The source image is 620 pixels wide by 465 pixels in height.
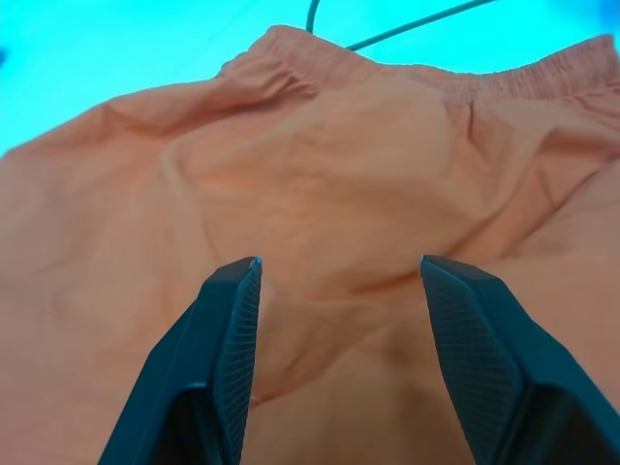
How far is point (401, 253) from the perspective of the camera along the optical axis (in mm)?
152

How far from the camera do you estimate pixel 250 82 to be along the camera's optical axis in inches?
9.61

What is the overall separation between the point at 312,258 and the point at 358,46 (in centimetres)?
21.6

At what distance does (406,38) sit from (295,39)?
103 mm

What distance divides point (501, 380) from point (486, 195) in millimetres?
113

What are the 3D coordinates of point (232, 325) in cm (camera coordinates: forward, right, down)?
(7.1, -1.5, 1.7)

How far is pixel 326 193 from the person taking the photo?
180 millimetres

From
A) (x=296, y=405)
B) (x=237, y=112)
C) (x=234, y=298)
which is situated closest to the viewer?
(x=234, y=298)

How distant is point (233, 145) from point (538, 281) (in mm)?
164

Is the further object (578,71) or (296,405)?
(578,71)

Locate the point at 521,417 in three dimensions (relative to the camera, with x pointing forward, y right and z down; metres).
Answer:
(0.062, 0.034, 0.030)

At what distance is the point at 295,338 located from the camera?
0.137 meters

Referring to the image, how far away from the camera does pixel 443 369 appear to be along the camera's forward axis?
0.089 meters

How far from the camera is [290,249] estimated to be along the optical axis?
0.550 feet

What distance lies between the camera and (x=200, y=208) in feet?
0.625

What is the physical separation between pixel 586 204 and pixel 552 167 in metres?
0.029

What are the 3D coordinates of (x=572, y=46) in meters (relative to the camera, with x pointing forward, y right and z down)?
(0.196, 0.135, -0.097)

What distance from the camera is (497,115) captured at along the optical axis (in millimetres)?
186

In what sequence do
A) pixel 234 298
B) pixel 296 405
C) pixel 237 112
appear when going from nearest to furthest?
1. pixel 234 298
2. pixel 296 405
3. pixel 237 112

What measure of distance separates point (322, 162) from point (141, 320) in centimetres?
10.9

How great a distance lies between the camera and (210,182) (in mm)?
201

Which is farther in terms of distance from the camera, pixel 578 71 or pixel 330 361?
pixel 578 71

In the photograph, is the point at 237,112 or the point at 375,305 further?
the point at 237,112
